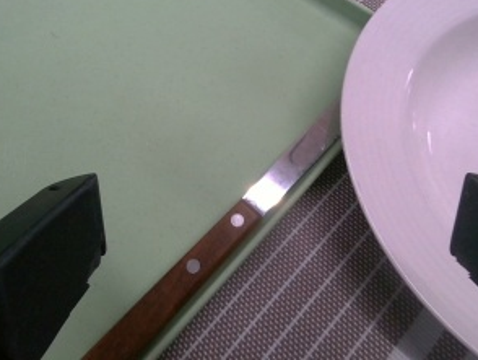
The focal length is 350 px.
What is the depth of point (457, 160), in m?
0.171
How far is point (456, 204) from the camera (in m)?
0.164
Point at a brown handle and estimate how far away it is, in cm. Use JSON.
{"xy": [122, 344], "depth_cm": 14.4}
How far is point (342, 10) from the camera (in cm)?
21.0
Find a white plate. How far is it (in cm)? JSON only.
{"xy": [465, 98], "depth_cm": 18.2}
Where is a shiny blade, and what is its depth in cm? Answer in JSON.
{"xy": [264, 194], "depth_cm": 17.1}
